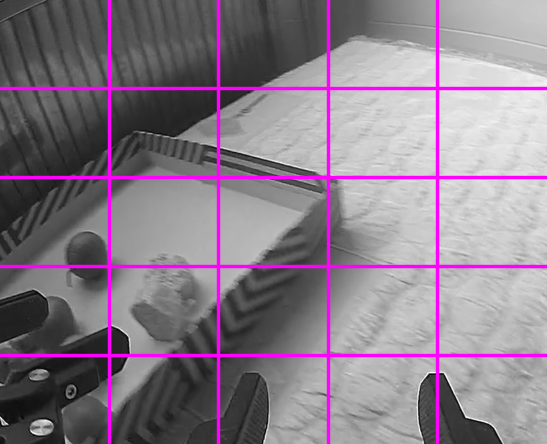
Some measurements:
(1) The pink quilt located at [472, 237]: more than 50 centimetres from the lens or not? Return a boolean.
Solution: false
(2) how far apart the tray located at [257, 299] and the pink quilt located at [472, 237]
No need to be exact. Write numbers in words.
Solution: fourteen centimetres
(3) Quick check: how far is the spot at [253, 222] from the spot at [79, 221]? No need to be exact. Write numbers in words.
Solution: seventeen centimetres
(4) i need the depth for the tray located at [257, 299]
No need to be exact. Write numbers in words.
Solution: twenty-two centimetres
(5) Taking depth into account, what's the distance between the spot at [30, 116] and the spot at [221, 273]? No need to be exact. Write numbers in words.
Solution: thirty-two centimetres
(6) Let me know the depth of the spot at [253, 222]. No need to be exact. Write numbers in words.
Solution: thirty centimetres
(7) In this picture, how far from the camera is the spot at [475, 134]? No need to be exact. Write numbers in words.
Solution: thirty-five centimetres
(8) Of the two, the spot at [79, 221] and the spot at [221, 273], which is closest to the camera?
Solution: the spot at [221, 273]
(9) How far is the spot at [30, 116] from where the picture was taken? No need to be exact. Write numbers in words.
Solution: forty-one centimetres
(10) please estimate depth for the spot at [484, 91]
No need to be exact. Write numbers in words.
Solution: forty-two centimetres
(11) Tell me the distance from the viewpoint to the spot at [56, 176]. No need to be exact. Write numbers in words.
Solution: forty-six centimetres
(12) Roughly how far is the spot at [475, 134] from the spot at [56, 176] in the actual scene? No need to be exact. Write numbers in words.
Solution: forty-five centimetres
